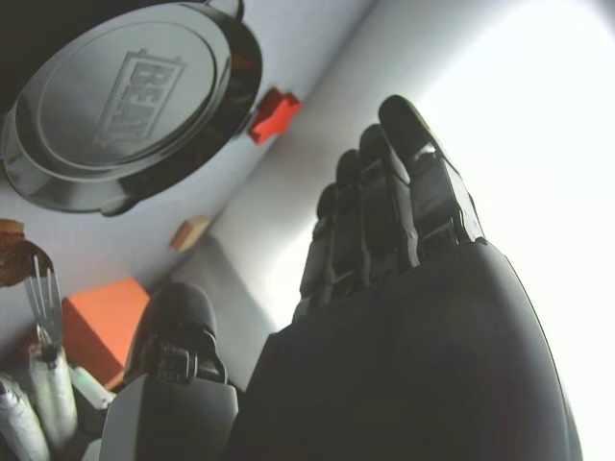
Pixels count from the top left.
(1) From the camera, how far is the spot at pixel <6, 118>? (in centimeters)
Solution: About 11.5 cm
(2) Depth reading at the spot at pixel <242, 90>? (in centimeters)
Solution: About 22.8 cm
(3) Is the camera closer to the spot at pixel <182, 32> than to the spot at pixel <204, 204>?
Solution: Yes
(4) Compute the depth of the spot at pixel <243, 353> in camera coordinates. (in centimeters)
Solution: About 57.6 cm
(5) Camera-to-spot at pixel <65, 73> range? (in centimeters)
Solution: About 13.8 cm
